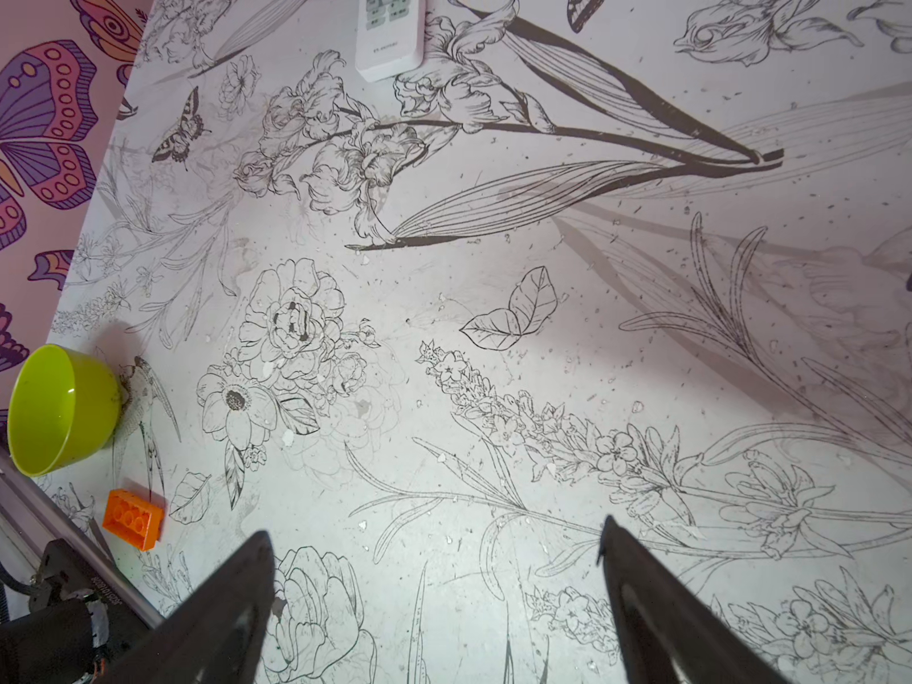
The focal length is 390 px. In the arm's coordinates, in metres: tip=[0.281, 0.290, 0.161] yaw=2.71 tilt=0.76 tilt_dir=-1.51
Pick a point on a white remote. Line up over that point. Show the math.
White remote: at (402, 53)
Going straight down, the gripper lands at: (536, 469)
Gap right in the picture ≈ -0.085 m
Gap up in the picture ≈ 0.290 m
Picture right, in the arm's axes = (cos(yaw), sin(yaw)) = (cos(2.71), sin(2.71)) = (-0.908, 0.418)
Picture up, in the arm's axes = (-sin(yaw), cos(yaw)) = (-0.418, -0.908)
Move = gap right × picture right + gap up × picture up = -0.085 × (-0.908, 0.418) + 0.290 × (-0.418, -0.908) = (-0.044, -0.299) m
Target = tip + move = (0.281, 0.290) + (-0.044, -0.299) = (0.237, -0.009) m
Distance to move = √((-0.044)² + (-0.299)²) = 0.302 m
Lined up before moving (within 0.02 m)? 0.302 ≥ 0.02, so no
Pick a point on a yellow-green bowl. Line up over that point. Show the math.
Yellow-green bowl: at (79, 376)
Going straight down, the gripper lands at: (536, 469)
Gap right in the picture ≈ -0.393 m
Gap up in the picture ≈ 0.061 m
Picture right, in the arm's axes = (cos(yaw), sin(yaw)) = (cos(2.71), sin(2.71)) = (-0.908, 0.418)
Picture up, in the arm's axes = (-sin(yaw), cos(yaw)) = (-0.418, -0.908)
Move = gap right × picture right + gap up × picture up = -0.393 × (-0.908, 0.418) + 0.061 × (-0.418, -0.908) = (0.331, -0.220) m
Target = tip + move = (0.281, 0.290) + (0.331, -0.220) = (0.612, 0.070) m
Distance to move = √(0.331² + (-0.220)²) = 0.397 m
Lined up before moving (within 0.02 m)? 0.397 ≥ 0.02, so no
